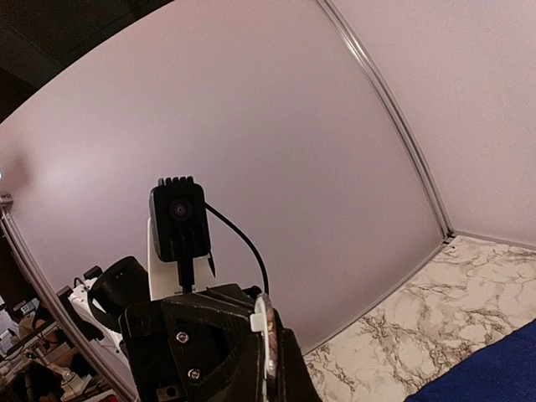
the brooch at pixel (268, 335) separation from fingertips: 0.013 m
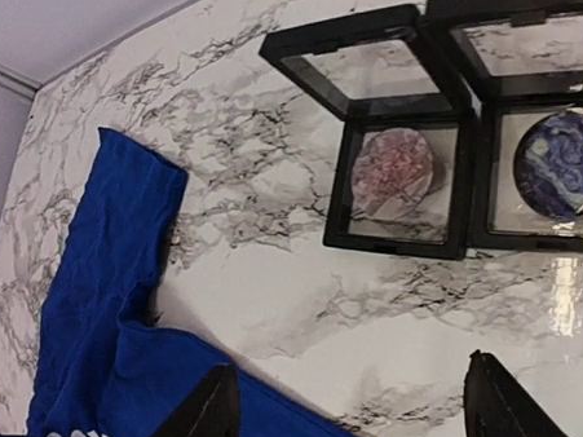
the blue swirled brooch at pixel (564, 163) separation from fingertips: 0.122 m
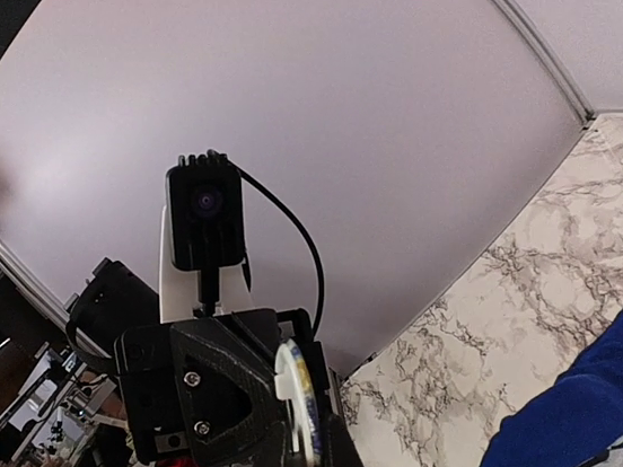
the brooch at pixel (296, 405) separation from fingertips: 0.017 m
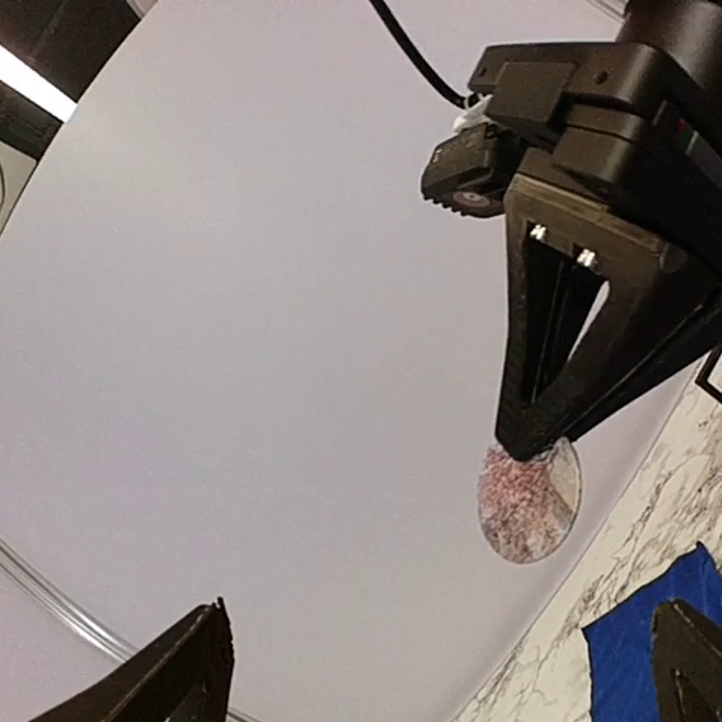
the brooch at pixel (532, 505) separation from fingertips: 0.057 m
